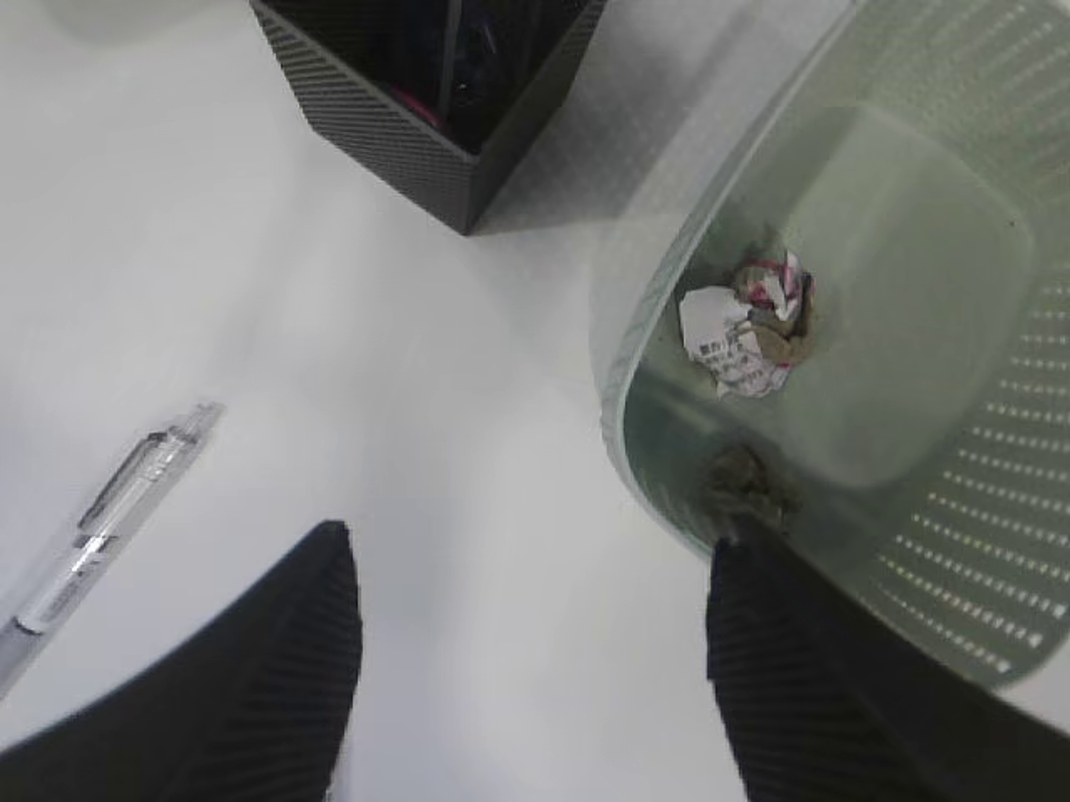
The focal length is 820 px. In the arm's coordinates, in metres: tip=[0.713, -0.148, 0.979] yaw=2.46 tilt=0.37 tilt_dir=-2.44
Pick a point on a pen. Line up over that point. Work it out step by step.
Pen: pixel (157, 460)
Spot straight below the gripper: (485, 406)
Gap right in the picture ≈ -0.115 m
Gap up in the picture ≈ -0.016 m
Picture right, in the arm's axes = (cos(yaw), sin(yaw)) = (cos(2.46), sin(2.46)) = (-0.777, 0.630)
Picture up, in the arm's axes = (-sin(yaw), cos(yaw)) = (-0.630, -0.777)
Move = gap right × picture right + gap up × picture up = -0.115 × (-0.777, 0.630) + (-0.016) × (-0.630, -0.777) = (0.099, -0.060) m
New position = tip + move = (0.713, -0.148) + (0.099, -0.060) = (0.812, -0.208) m
Length of the move = √(0.099² + (-0.060)²) = 0.116 m
Lined up already (within 0.02 m)? 0.116 ≥ 0.02, so no
